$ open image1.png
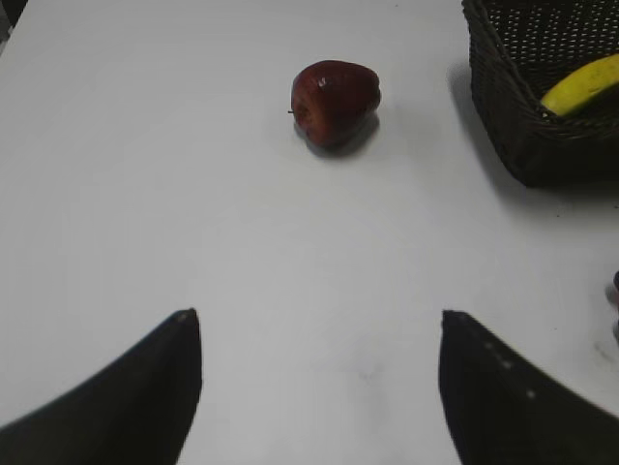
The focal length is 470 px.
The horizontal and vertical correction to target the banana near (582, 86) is 238 millimeters right and 33 millimeters up.
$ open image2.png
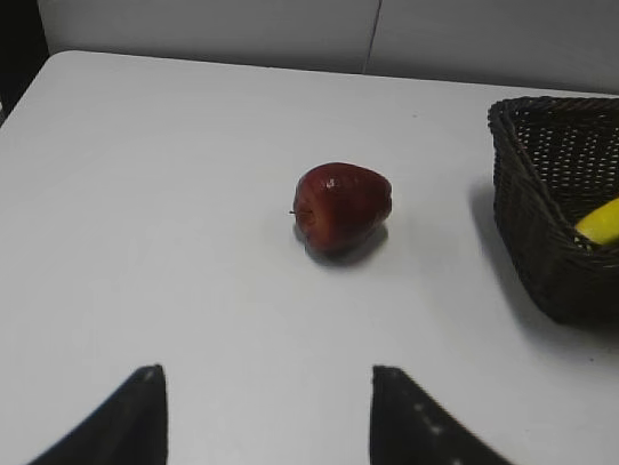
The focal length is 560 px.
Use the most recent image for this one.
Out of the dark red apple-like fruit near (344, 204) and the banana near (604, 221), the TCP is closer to the dark red apple-like fruit.
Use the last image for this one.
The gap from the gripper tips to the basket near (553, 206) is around 347 millimeters.
